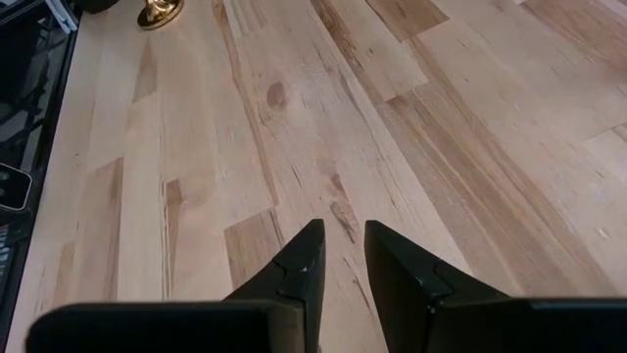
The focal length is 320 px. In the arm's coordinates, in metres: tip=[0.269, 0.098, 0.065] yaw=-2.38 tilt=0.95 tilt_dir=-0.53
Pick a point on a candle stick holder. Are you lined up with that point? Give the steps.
Candle stick holder: pixel (158, 16)
Spot straight below the gripper: (391, 284)
Offset right in the picture: about -0.253 m
Offset up in the picture: about 0.346 m
Picture right, in the arm's axes = (cos(yaw), sin(yaw)) = (cos(-2.38), sin(-2.38)) = (-0.724, -0.690)
Picture up, in the arm's axes = (-sin(yaw), cos(yaw)) = (0.690, -0.724)
Move = offset right * picture right + offset up * picture up = -0.253 * (-0.724, -0.690) + 0.346 * (0.690, -0.724) = (0.422, -0.076) m
New position = tip + move = (0.269, 0.098) + (0.422, -0.076) = (0.691, 0.022) m
Distance to move = sqrt(0.422^2 + (-0.076)^2) = 0.429 m
Lined up (within 0.02 m)? 0.429 >= 0.02, so no
